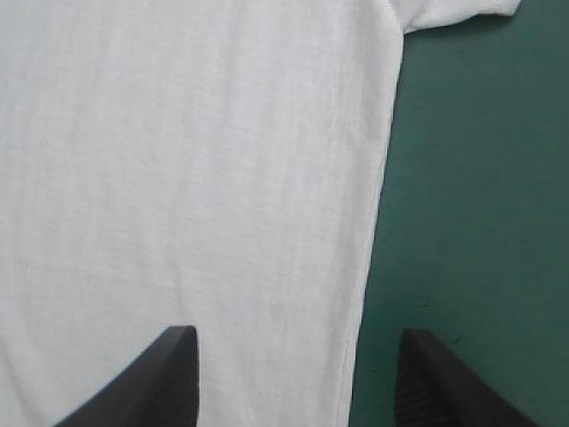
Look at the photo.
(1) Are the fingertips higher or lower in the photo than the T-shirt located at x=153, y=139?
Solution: lower
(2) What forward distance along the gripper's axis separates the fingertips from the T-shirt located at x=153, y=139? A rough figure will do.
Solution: ~23 centimetres
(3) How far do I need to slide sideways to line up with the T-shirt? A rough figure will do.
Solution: 8 centimetres to the left
